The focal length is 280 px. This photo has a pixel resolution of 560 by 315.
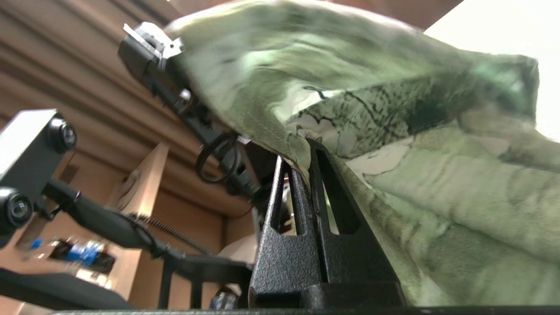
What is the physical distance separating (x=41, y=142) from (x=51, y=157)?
1.2 centimetres

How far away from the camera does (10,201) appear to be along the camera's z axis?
0.452ft

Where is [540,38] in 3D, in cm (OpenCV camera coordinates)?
(44.7, -20.8, 47.0)

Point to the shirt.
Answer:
(393,131)

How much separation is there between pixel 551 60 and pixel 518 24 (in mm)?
111

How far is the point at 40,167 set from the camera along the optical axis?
0.172 metres

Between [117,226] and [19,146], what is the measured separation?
11.7cm

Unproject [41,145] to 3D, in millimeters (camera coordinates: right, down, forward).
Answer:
(-150, -9, 173)

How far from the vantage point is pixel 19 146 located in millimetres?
162

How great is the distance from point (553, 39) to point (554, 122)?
6.57 inches

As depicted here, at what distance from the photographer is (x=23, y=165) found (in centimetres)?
15.9

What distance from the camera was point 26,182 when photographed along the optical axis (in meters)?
0.160

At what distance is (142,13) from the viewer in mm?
1572

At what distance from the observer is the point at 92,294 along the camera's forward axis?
20.7 centimetres

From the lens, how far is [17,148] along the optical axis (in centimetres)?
16.1
